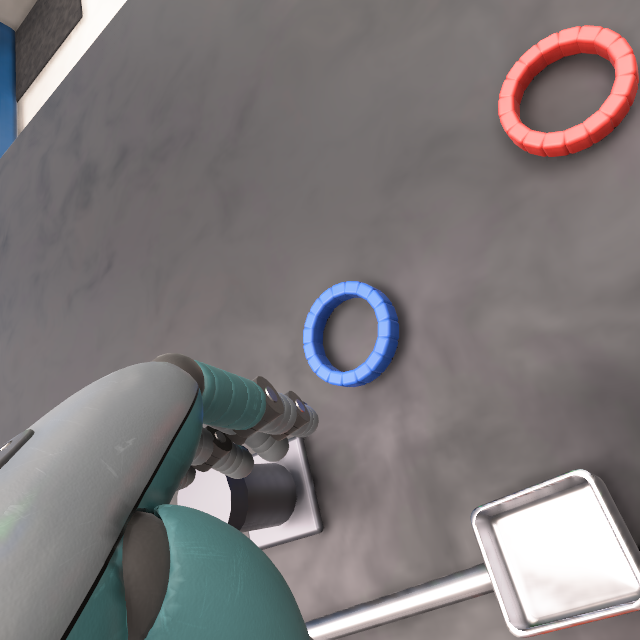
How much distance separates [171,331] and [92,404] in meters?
0.312

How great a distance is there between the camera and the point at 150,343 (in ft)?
1.400

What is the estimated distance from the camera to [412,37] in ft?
1.050

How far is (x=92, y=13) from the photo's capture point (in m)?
2.705

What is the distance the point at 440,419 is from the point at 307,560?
0.375 ft

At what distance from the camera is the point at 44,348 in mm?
537

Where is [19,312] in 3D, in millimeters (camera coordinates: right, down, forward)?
(-337, -8, 589)

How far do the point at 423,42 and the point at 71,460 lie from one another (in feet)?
1.023

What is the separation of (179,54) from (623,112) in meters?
0.392

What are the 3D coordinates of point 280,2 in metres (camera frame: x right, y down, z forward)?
(-0.030, -0.245, 0.405)

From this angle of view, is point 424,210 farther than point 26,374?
No

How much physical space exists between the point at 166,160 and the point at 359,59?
20.2 cm

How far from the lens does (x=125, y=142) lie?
0.513 m

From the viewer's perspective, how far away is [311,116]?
361 mm

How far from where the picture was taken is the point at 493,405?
25.0 cm

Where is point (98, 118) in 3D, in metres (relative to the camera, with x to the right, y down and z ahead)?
(-0.235, -0.214, 0.557)

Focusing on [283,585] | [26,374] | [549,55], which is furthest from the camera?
[26,374]

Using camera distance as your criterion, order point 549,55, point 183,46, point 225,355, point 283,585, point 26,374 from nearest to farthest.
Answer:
point 283,585, point 549,55, point 225,355, point 183,46, point 26,374

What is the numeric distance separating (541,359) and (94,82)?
1.843ft

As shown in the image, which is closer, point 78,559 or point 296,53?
point 78,559

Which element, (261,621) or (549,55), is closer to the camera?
(261,621)

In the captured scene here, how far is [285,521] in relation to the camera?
0.303 meters

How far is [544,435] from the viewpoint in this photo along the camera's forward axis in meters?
0.234
